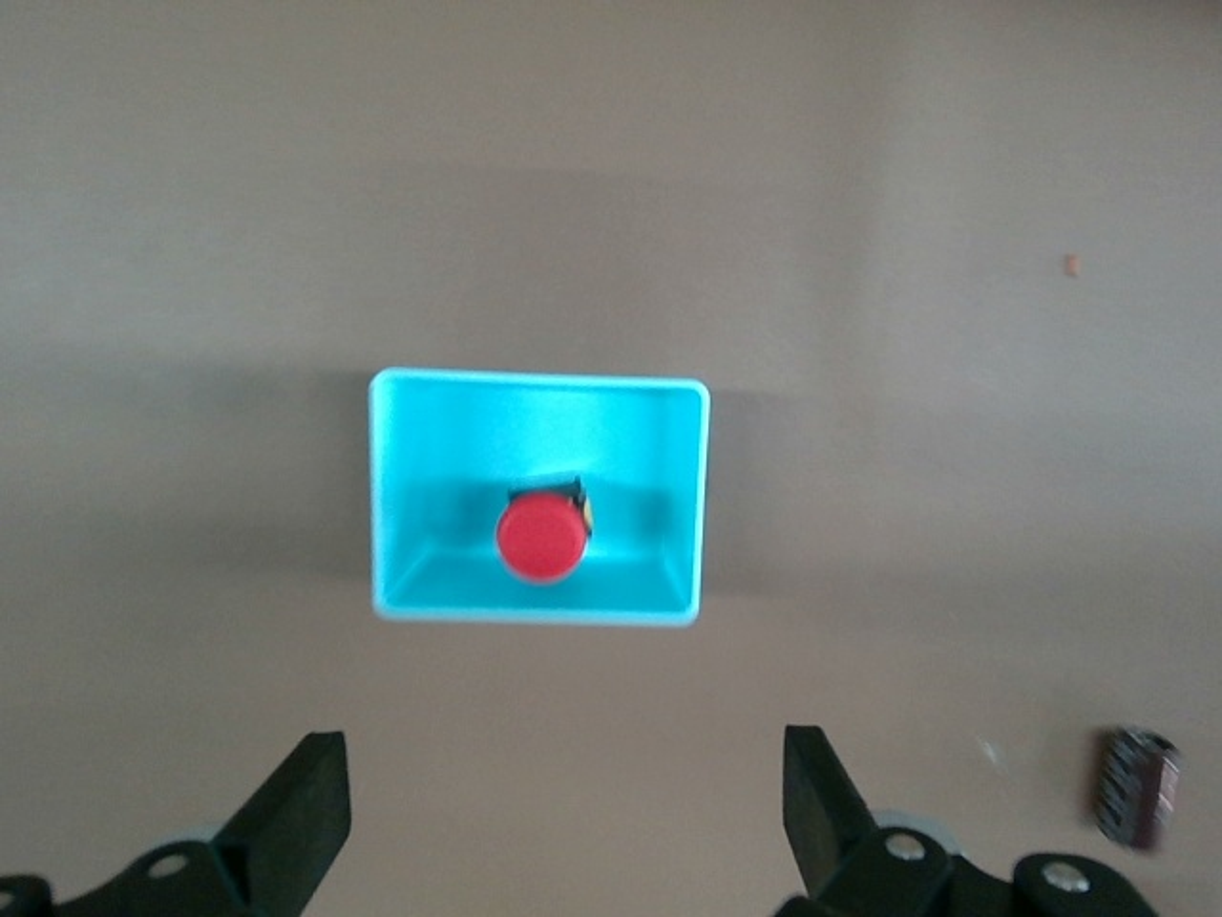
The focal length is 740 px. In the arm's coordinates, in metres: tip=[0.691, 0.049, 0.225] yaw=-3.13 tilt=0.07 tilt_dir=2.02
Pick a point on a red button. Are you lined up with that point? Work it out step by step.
Red button: pixel (541, 530)
Spot straight below the gripper: (581, 558)
Offset right in the picture: about -0.017 m
Offset up in the picture: about 0.013 m
Picture right, in the arm's axes = (cos(yaw), sin(yaw)) = (cos(-3.13), sin(-3.13)) = (-1.000, -0.012)
Picture up, in the arm's axes = (-sin(yaw), cos(yaw)) = (0.012, -1.000)
Move = offset right * picture right + offset up * picture up = -0.017 * (-1.000, -0.012) + 0.013 * (0.012, -1.000) = (0.017, -0.013) m
Target = tip + move = (0.691, 0.049) + (0.017, -0.013) = (0.708, 0.036) m
Distance to move = sqrt(0.017^2 + (-0.013)^2) = 0.021 m
Lined up (within 0.02 m)? 0.021 >= 0.02, so no
